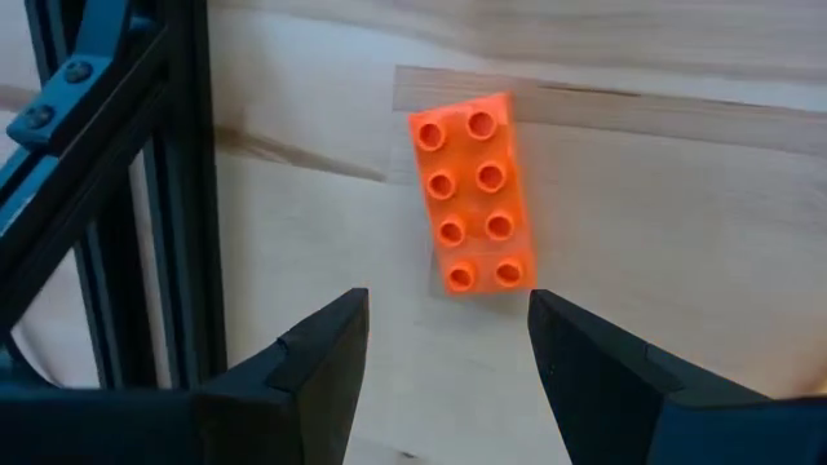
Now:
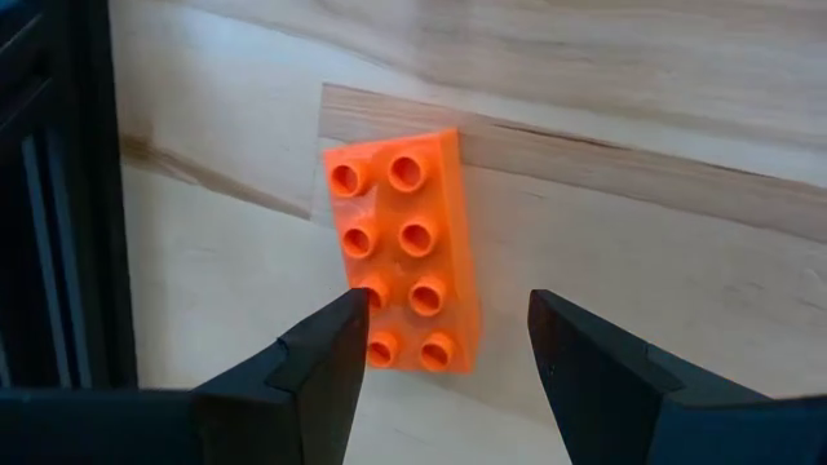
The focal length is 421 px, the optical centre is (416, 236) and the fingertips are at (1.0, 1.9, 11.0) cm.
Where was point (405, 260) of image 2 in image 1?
[480, 198]
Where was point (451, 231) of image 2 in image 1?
[516, 171]
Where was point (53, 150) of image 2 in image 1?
[169, 144]
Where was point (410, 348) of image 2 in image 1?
[486, 271]
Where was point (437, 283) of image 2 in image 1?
[508, 213]
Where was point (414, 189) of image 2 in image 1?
[488, 137]
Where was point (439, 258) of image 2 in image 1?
[509, 193]
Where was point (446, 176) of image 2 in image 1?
[509, 127]
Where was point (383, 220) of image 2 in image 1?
[461, 165]
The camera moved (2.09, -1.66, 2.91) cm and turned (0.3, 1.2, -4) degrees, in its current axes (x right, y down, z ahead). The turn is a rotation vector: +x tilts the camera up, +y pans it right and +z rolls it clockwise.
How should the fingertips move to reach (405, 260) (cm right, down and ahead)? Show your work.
In image 1: (480, 198)
Lens distortion: small
Corrected for the turn = (480, 198) rotated by (-0.3, -1.2, 4) degrees = (473, 205)
Shift in x = 473 - 405 = 68 px
Pixels from centre = 473 - 416 = 57 px
Depth = (focal length * move right - pixels from centre * move ahead) / shift = (421 * 2.09 - 57 * 2.91) / 68 = (879.89 - 165.87) / 68 = 714.02 / 68 = 10.5 cm
Right of the camera = (x - centre x) * depth / focal length = (405 - 416) * 10.5 / 421 = -0.3 cm
Down from the camera = (y - centre y) * depth / focal length = (260 - 236) * 10.5 / 421 = 0.6 cm
From the fingertips = (right, down, depth) - fingertips = (-0.3, 0.6, 10.5) - (1.0, 1.9, 11.0) = (-1.3, -1.3, -0.5) cm
Between the fingers? maybe
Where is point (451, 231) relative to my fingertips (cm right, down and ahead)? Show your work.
In image 1: (516, 171)
Lens distortion: small
Corrected for the turn = (516, 171) rotated by (-0.3, -1.2, 4) degrees = (511, 180)
Shift in x = 511 - 451 = 60 px
Pixels from centre = 511 - 416 = 95 px
Depth = (focal length * move right - pixels from centre * move ahead) / shift = (421 * 2.09 - 95 * 2.91) / 60 = (879.89 - 276.45) / 60 = 603.44 / 60 = 10.1 cm
Right of the camera = (x - centre x) * depth / focal length = (451 - 416) * 10.1 / 421 = 0.8 cm
Down from the camera = (y - centre y) * depth / focal length = (231 - 236) * 10.1 / 421 = -0.1 cm
From the fingertips = (right, down, depth) - fingertips = (0.8, -0.1, 10.1) - (1.0, 1.9, 11.0) = (-0.2, -2.0, -0.9) cm
Between the fingers? no
